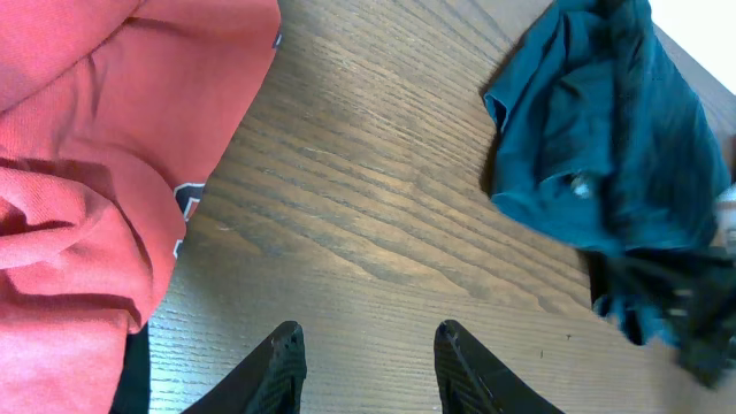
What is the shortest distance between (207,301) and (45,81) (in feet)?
0.401

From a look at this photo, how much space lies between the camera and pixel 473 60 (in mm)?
300

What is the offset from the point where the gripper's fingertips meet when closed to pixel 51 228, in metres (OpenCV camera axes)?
(-0.118, -0.026, 0.042)

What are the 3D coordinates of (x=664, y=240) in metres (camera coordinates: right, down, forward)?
(0.231, 0.026, 0.291)

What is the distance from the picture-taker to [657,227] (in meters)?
0.298

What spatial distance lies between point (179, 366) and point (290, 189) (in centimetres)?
11.2

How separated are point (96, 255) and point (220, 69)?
10.8 cm

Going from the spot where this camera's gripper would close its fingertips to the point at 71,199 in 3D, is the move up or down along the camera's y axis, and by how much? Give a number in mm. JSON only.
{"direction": "up", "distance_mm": 37}

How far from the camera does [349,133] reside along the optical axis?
0.807 ft

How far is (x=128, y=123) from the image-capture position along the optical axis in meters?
0.170

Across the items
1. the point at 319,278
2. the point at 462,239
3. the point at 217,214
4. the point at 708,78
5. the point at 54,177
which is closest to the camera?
the point at 54,177

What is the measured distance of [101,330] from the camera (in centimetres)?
15.8

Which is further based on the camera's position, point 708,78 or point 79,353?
point 708,78

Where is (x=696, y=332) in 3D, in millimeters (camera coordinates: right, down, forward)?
(220, 85, 250)

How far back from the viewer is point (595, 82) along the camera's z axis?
31.5cm

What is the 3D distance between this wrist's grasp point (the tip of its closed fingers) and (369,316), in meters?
0.157

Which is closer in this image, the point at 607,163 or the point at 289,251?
the point at 289,251

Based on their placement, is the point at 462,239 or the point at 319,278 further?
the point at 462,239

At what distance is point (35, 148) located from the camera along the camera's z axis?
133 mm

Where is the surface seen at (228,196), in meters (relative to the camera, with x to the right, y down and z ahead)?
(-0.080, -0.006, 0.210)

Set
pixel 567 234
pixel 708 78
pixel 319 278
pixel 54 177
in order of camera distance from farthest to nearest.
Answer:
pixel 708 78 → pixel 567 234 → pixel 319 278 → pixel 54 177

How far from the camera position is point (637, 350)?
392 mm

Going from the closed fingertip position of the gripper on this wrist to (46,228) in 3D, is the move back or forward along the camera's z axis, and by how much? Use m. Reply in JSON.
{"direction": "forward", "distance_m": 0.040}

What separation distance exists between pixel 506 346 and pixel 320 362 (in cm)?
16.1

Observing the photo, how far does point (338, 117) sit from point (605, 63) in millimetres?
248

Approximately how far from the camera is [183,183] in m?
0.192

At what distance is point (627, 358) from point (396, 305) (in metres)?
0.291
